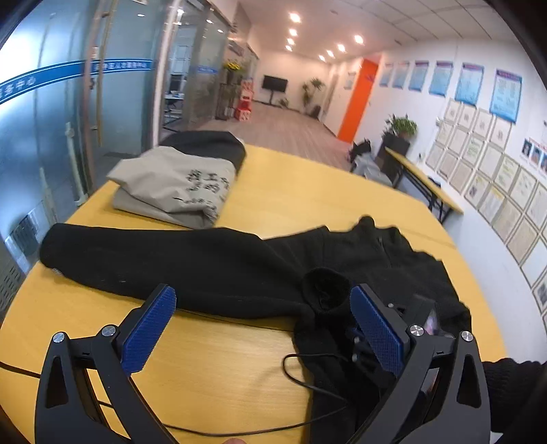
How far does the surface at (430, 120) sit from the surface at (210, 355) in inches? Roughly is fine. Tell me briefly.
Just about 116 inches.
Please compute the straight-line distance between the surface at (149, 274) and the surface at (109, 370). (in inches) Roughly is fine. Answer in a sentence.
I get 11 inches.
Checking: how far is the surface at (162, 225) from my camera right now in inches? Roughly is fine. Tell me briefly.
Maybe 15 inches.
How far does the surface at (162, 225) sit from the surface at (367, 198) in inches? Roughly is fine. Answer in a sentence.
It's about 29 inches.
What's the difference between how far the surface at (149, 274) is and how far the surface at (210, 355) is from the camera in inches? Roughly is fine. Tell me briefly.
2 inches, approximately.
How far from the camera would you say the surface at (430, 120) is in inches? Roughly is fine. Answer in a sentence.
The camera is 68 inches from the surface at (430, 120).
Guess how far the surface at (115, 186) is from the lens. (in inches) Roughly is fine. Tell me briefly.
Somewhere near 17 inches.
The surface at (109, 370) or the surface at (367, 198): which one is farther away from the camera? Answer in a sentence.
The surface at (367, 198) sits farther back.
